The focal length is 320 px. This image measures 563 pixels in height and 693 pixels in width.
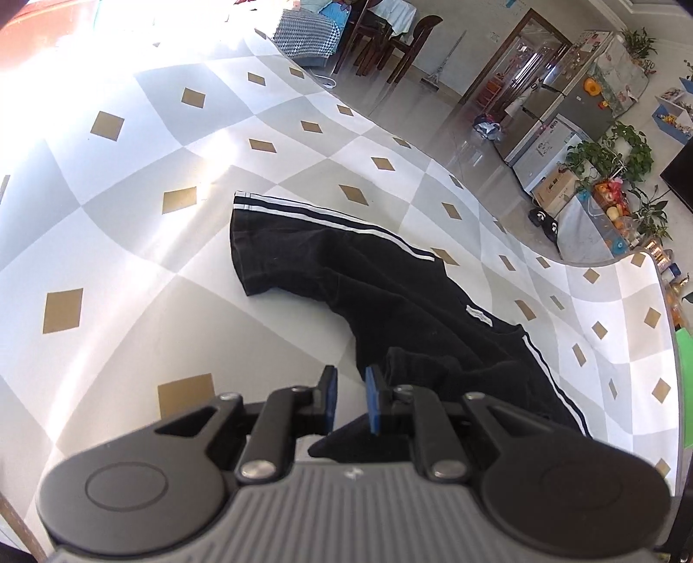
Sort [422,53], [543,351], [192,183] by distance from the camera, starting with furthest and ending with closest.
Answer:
1. [422,53]
2. [543,351]
3. [192,183]

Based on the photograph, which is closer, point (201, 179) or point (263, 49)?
point (201, 179)

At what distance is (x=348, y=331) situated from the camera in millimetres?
304

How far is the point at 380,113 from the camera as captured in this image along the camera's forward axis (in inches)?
70.58

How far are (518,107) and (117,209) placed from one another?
366.4cm

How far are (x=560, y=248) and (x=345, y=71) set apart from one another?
199.0 cm

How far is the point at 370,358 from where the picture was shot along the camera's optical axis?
0.276 metres

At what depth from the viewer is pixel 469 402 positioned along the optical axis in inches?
3.39

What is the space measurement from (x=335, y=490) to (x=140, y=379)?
0.205 metres

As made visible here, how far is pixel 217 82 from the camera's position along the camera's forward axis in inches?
18.40

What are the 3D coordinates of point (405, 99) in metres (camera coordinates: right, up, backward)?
(0.448, 1.734, -2.392)

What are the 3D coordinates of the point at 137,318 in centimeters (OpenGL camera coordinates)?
(-17.8, -1.6, -22.2)

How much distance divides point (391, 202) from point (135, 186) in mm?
396

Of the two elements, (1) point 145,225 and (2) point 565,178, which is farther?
(2) point 565,178

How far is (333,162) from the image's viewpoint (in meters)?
0.533

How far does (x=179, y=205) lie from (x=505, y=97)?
14.618 ft

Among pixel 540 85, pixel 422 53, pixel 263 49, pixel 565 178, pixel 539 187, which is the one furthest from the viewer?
pixel 422 53

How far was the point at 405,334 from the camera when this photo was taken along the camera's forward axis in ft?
0.991

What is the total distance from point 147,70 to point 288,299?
46.6cm

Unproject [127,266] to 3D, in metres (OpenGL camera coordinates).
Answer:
(-0.221, 0.032, -0.259)

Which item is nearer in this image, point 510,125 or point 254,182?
point 254,182

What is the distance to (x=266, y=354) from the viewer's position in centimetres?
25.0

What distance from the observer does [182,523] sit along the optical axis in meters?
0.041
